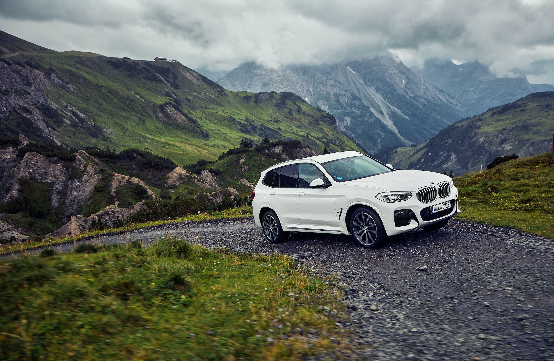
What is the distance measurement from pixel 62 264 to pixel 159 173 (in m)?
74.1

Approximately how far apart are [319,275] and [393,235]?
8.12 feet

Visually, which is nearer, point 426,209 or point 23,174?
point 426,209

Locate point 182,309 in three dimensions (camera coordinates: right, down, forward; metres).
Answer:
(-1.32, 1.80, 4.45)

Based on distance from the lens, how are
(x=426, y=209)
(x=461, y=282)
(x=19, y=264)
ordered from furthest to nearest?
(x=426, y=209) → (x=461, y=282) → (x=19, y=264)

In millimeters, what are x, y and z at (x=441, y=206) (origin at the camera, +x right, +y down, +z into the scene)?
(3994, 624, 7719)

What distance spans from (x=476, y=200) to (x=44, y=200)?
6180cm

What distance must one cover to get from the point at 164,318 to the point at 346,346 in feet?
7.51

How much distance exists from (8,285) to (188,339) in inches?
92.4

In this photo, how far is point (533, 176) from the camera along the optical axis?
1431 centimetres

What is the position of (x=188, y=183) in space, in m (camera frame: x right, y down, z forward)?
(-19.13, 0.70, 68.50)

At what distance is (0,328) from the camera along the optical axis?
309 cm

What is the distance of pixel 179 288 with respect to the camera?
521cm

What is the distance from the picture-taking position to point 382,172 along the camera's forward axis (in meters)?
9.21

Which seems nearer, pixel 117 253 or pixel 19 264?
pixel 19 264

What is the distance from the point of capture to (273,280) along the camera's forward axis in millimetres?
6227

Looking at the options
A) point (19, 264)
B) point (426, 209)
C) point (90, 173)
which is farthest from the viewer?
point (90, 173)

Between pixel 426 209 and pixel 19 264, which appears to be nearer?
pixel 19 264

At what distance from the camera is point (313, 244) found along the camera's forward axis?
9117 mm

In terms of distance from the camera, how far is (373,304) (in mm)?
5105

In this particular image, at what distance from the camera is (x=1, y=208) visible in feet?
156

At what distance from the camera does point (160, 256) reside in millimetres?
7512

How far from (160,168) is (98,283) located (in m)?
77.8
